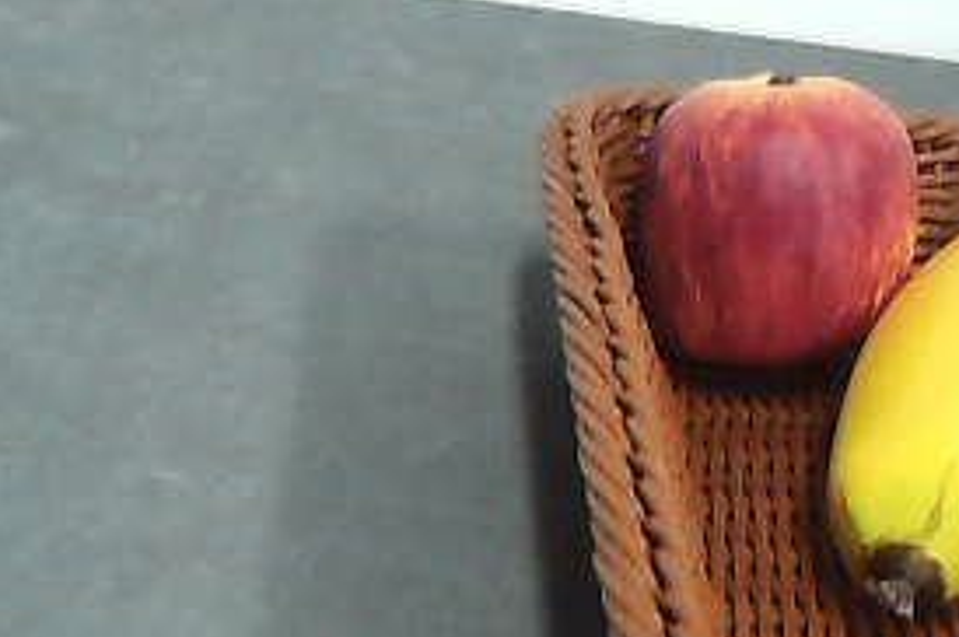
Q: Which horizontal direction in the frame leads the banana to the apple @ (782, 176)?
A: Left
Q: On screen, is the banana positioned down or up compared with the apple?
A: Down
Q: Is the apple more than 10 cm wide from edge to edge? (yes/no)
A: No
